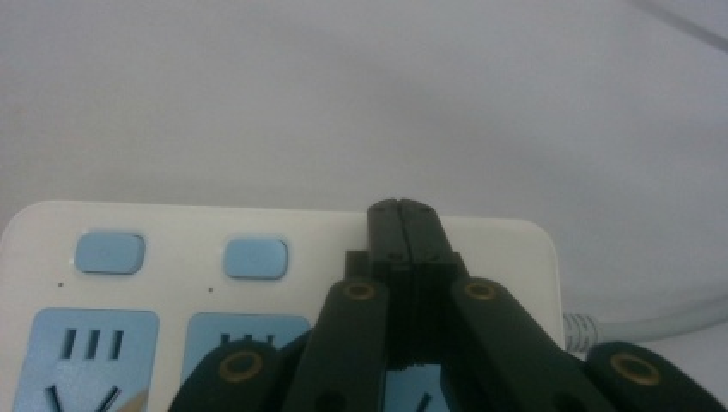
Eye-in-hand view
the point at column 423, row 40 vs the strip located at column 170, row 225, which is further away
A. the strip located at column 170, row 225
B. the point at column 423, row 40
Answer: B. the point at column 423, row 40
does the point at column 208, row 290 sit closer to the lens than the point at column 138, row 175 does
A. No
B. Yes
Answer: B. Yes
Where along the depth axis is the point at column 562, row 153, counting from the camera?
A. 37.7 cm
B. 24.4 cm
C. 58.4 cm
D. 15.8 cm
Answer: D. 15.8 cm
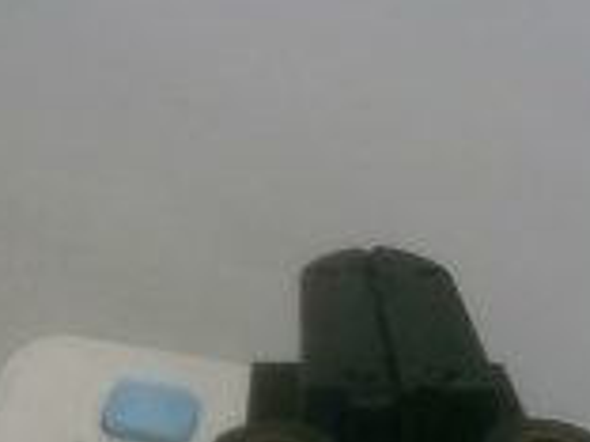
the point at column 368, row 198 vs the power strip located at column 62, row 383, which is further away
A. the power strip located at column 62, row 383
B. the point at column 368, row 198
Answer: B. the point at column 368, row 198
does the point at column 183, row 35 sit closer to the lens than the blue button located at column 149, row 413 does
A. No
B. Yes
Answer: A. No
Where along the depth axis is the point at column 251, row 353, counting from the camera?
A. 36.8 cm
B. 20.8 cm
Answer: B. 20.8 cm
